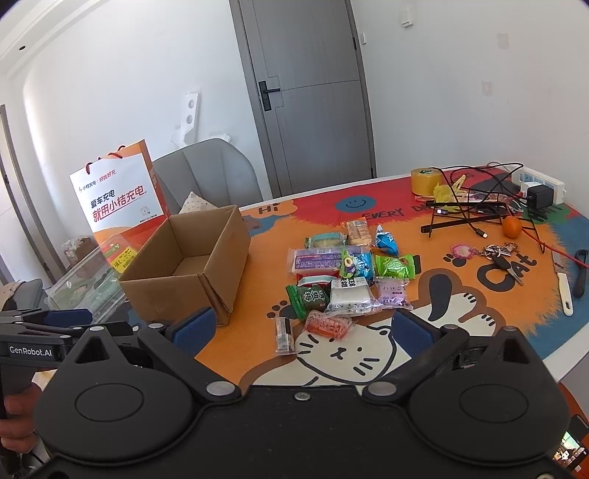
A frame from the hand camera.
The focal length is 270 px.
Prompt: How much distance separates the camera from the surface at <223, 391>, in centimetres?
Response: 5.5 cm

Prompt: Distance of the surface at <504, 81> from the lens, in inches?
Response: 22.2 in

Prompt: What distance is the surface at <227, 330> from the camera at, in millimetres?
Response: 364 mm

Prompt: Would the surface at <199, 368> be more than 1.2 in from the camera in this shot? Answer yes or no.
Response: yes

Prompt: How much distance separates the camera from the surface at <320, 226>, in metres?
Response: 0.569 m

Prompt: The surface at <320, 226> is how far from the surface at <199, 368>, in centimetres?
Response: 51.4 cm

